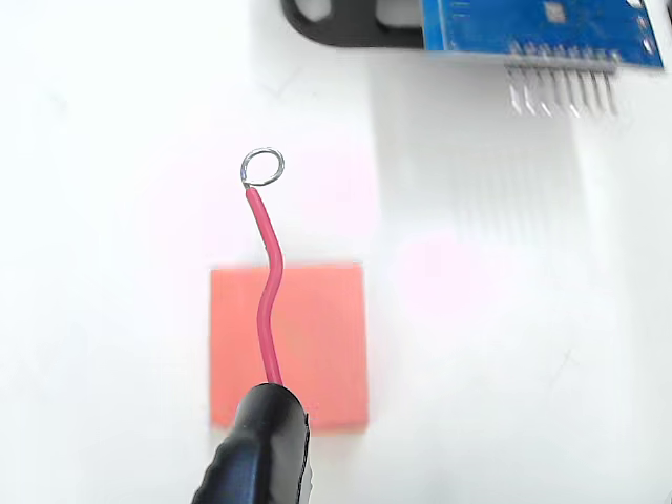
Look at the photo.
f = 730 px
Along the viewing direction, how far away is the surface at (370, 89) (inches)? 12.5
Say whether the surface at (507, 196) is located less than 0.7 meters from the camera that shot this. yes
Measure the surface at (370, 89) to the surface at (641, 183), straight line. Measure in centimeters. 13.1
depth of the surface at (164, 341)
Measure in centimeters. 28.4
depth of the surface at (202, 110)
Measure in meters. 0.316
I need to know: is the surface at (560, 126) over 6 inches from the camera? yes
